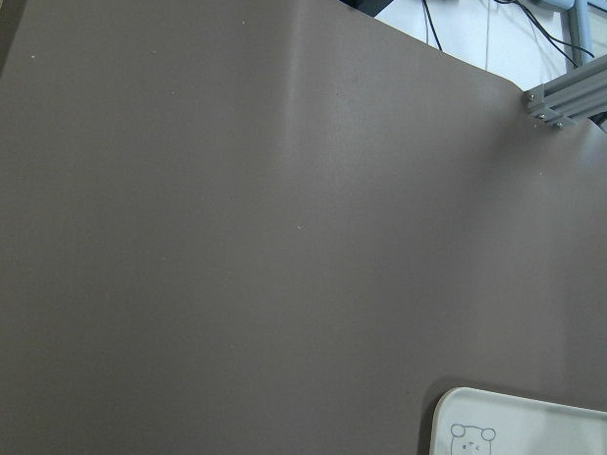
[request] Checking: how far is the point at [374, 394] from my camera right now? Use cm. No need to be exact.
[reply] Roughly 41 centimeters from the viewpoint.
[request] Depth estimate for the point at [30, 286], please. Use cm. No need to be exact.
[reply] 31 centimeters or so.
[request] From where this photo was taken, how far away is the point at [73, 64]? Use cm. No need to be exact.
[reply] Roughly 34 centimeters.
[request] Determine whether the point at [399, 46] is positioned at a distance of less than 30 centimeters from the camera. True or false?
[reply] False.
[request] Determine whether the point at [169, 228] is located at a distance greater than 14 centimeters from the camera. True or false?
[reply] True.
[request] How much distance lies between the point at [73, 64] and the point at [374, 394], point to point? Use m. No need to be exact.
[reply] 0.36 meters
